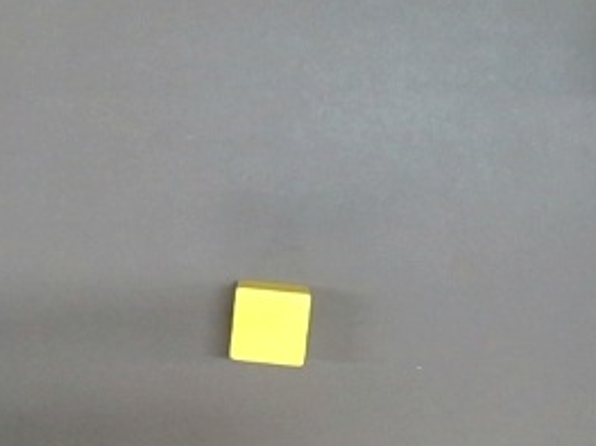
Input: Would you mind estimating how wide the yellow block is?
Output: About 4.8 cm
Input: Along the viewing direction, how far away is the yellow block?
Output: About 57.8 cm
